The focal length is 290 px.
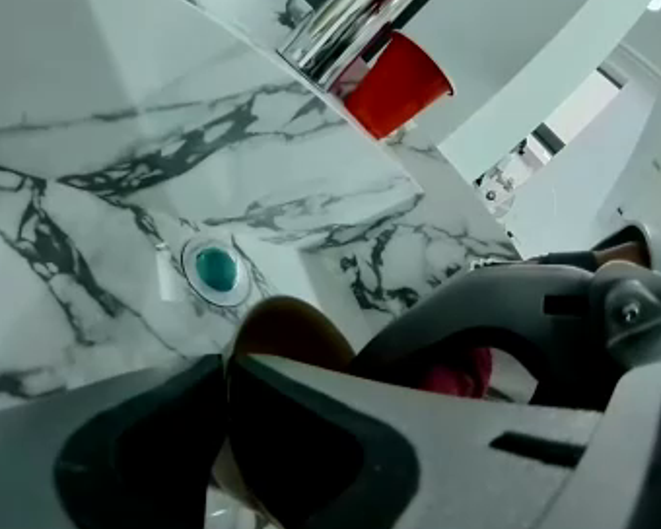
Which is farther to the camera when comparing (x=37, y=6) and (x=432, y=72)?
(x=432, y=72)

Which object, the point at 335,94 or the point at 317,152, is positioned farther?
the point at 335,94

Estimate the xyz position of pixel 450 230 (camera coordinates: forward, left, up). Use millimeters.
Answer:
(317, -124, 32)

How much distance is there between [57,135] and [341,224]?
0.850ft

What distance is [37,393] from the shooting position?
7.9 cm

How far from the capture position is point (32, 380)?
0.079m

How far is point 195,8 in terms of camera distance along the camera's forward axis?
0.288 feet

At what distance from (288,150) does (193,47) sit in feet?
0.311

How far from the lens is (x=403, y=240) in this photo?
1.129 ft

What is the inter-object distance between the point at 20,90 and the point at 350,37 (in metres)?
0.198

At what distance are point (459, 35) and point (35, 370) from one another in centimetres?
65.6

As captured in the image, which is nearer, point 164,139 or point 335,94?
point 164,139

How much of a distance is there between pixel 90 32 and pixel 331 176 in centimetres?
19.0

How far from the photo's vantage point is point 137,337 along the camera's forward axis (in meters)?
0.132

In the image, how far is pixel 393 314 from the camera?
1.112 feet

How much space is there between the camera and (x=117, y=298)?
5.15 inches

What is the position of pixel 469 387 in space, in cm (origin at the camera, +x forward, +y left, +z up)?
(15.6, -7.3, -6.3)

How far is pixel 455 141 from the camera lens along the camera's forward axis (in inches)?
18.12

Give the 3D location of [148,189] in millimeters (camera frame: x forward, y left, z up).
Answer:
(163, 117, 48)

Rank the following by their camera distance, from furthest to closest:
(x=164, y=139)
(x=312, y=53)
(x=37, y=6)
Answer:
(x=312, y=53), (x=164, y=139), (x=37, y=6)

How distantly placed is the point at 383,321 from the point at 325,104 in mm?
242

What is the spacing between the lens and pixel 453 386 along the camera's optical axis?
150 mm

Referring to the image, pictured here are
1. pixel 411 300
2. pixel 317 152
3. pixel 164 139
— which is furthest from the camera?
pixel 411 300
